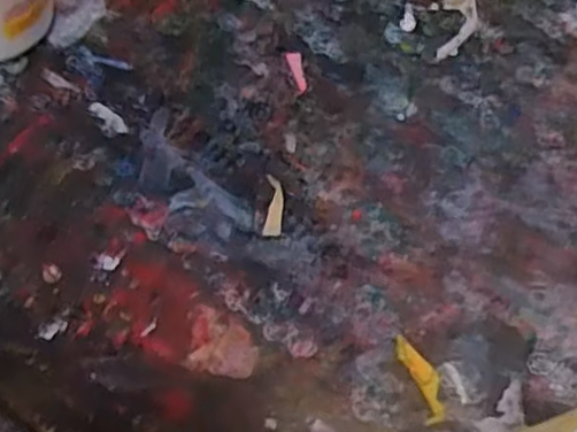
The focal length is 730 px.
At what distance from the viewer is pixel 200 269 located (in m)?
0.52

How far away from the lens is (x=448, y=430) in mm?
482

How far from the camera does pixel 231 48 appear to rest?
59.5 centimetres

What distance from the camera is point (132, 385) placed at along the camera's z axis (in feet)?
1.58

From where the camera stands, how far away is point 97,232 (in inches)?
20.48

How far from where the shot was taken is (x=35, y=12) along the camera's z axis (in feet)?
1.82

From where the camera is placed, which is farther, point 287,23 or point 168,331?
point 287,23

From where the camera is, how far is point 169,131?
559mm

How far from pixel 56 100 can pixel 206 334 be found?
222mm

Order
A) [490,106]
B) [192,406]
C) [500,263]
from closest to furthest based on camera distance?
1. [192,406]
2. [500,263]
3. [490,106]

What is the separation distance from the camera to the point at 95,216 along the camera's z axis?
525mm

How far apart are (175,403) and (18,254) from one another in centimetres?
15.6

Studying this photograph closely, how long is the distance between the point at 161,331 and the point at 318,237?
13.1 cm

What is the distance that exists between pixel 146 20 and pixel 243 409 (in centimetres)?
32.6

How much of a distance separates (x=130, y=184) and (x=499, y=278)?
27.6 cm

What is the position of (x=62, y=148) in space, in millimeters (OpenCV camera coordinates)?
(-171, -51, 549)

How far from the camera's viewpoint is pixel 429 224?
0.54m

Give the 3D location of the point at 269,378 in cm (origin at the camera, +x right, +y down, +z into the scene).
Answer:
(-1.3, 10.9, 48.6)

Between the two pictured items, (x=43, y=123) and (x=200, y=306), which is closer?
(x=200, y=306)

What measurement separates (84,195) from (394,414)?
0.27 m

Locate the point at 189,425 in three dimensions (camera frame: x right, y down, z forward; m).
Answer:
(-0.065, 0.137, 0.472)

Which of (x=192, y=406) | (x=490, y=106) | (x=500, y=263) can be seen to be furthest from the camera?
(x=490, y=106)

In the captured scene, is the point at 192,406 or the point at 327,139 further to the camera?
the point at 327,139
